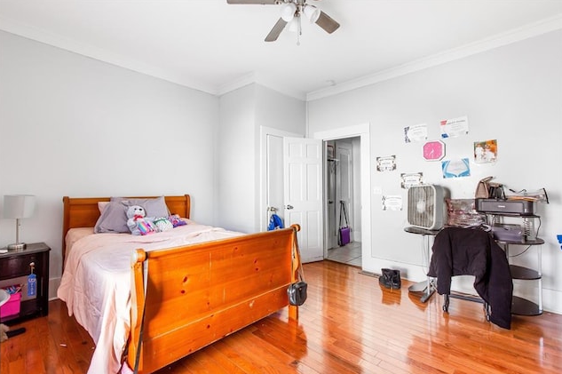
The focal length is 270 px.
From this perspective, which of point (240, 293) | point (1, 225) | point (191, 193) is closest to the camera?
point (240, 293)

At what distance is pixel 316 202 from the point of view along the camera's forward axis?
14.8ft

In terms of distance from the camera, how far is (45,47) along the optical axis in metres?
2.97

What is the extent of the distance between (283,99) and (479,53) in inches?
102

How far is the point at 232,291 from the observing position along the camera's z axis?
2065 millimetres

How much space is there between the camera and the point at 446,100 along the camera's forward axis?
3.35 metres

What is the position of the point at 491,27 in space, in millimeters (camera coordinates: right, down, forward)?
(2199, -1661, 2838)

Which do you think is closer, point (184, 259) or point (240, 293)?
point (184, 259)

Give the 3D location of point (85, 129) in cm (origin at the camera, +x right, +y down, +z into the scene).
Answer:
(-232, -69, 322)

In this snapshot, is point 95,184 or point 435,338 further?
point 95,184

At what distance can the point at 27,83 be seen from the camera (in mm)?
2860

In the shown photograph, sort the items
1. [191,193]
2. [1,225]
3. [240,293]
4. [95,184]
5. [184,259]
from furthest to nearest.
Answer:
[191,193] > [95,184] > [1,225] > [240,293] > [184,259]

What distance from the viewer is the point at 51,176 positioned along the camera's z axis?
299 centimetres

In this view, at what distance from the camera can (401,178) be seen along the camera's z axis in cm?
370

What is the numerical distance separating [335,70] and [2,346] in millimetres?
4439

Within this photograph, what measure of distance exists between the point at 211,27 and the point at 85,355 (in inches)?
122

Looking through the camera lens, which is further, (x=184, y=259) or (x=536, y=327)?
(x=536, y=327)

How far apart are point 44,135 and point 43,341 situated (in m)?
2.07

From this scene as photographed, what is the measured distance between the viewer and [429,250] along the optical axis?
343 cm

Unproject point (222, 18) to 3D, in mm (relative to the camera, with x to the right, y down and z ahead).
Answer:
(-579, -1667, 2680)

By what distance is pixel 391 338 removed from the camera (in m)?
2.22

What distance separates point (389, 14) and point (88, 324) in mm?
3592

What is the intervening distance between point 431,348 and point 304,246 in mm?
2404
